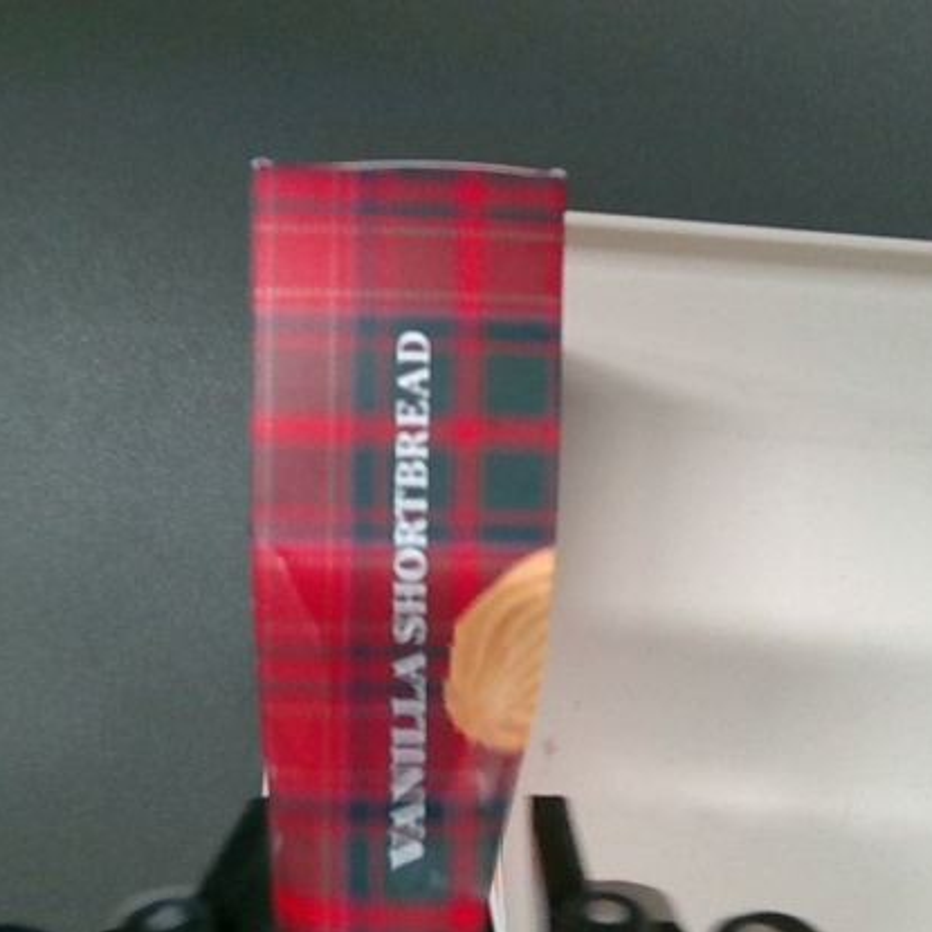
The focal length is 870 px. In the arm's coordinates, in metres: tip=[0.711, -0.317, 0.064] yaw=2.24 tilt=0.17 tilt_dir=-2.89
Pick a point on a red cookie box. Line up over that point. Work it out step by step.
Red cookie box: at (407, 607)
Going straight down, the gripper lands at: (400, 829)
Offset right in the picture ≈ 0.002 m
Offset up in the picture ≈ 0.047 m
Picture right, in the arm's axes = (cos(yaw), sin(yaw)) = (cos(2.24), sin(2.24)) = (-0.620, 0.784)
Picture up, in the arm's axes = (-sin(yaw), cos(yaw)) = (-0.784, -0.620)
Move = offset right * picture right + offset up * picture up = 0.002 * (-0.620, 0.784) + 0.047 * (-0.784, -0.620) = (-0.038, -0.028) m
New position = tip + move = (0.711, -0.317) + (-0.038, -0.028) = (0.673, -0.345) m
Distance to move = sqrt((-0.038)^2 + (-0.028)^2) = 0.047 m
Lined up before moving (within 0.02 m)? 0.047 >= 0.02, so no
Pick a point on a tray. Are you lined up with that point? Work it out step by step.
Tray: at (863, 629)
Going straight down, the gripper lands at: (400, 829)
Offset right in the picture ≈ 0.119 m
Offset up in the picture ≈ 0.030 m
Picture right, in the arm's axes = (cos(yaw), sin(yaw)) = (cos(2.24), sin(2.24)) = (-0.620, 0.784)
Picture up, in the arm's axes = (-sin(yaw), cos(yaw)) = (-0.784, -0.620)
Move = offset right * picture right + offset up * picture up = 0.119 * (-0.620, 0.784) + 0.030 * (-0.784, -0.620) = (-0.097, 0.075) m
New position = tip + move = (0.711, -0.317) + (-0.097, 0.075) = (0.614, -0.242) m
Distance to move = sqrt((-0.097)^2 + 0.075^2) = 0.123 m
Lined up (within 0.02 m)? 0.123 >= 0.02, so no
